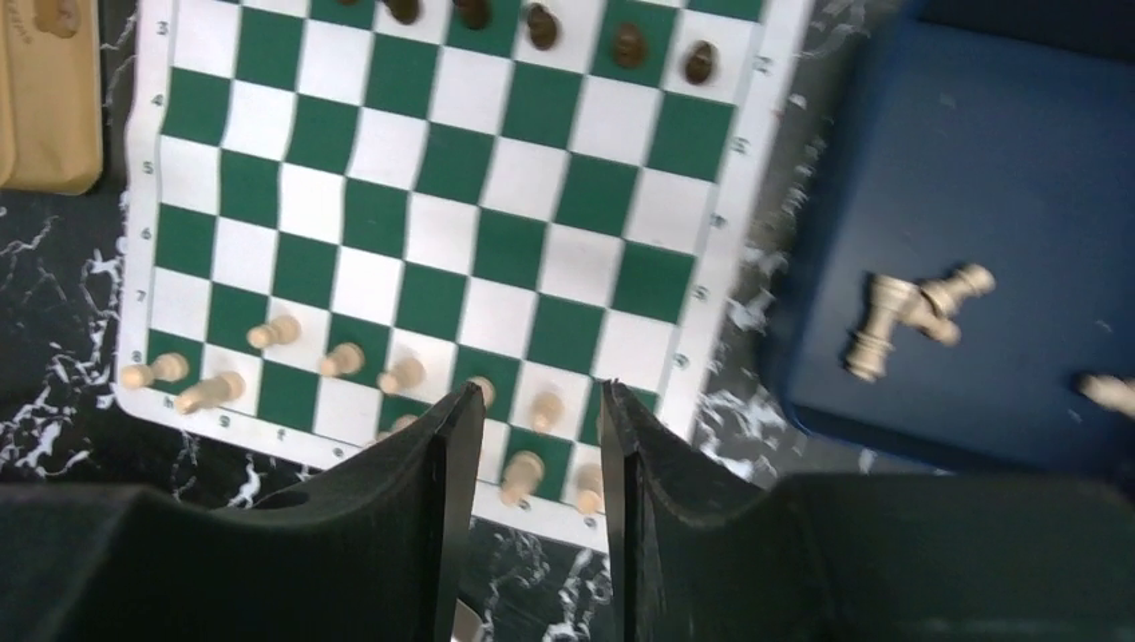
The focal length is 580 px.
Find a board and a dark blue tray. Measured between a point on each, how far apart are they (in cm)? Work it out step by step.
Board: pixel (447, 190), depth ≈ 29.7 cm
Dark blue tray: pixel (979, 167), depth ≈ 26.1 cm
Gap across the image ≈ 24.9 cm
Depth gap = 29.7 − 26.1 = 3.6 cm
Total distance = √(gap across the image² + depth gap²) = √(24.9² + 3.6²) = 25.2 cm
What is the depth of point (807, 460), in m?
0.296
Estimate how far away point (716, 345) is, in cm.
29.3
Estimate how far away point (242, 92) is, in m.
0.305
